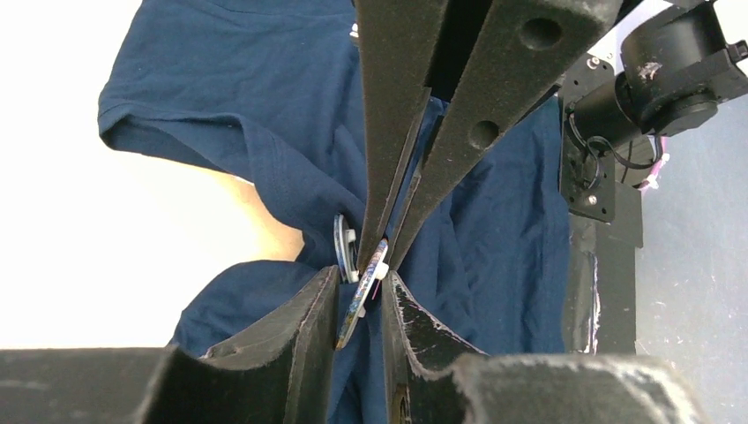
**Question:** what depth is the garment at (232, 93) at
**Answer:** Approx. 29.9 cm.

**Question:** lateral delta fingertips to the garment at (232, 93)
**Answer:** Left: 10.8 cm.

